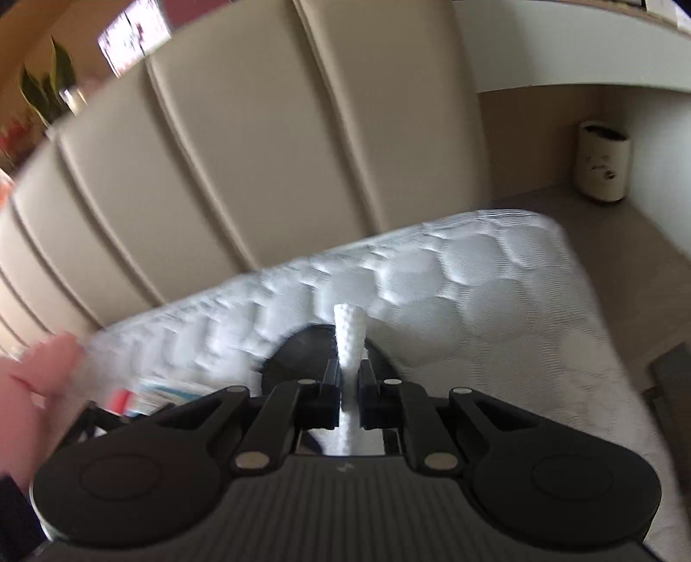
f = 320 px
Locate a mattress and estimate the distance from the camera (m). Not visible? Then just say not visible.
[475, 277], 0.304 meters
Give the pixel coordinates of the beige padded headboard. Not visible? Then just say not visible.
[259, 151]
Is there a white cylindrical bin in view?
yes
